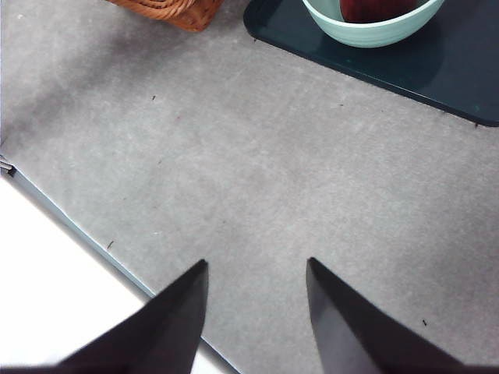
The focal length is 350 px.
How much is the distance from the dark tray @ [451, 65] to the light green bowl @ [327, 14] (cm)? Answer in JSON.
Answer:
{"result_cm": 11.0}
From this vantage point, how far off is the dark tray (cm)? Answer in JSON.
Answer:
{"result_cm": 28.1}
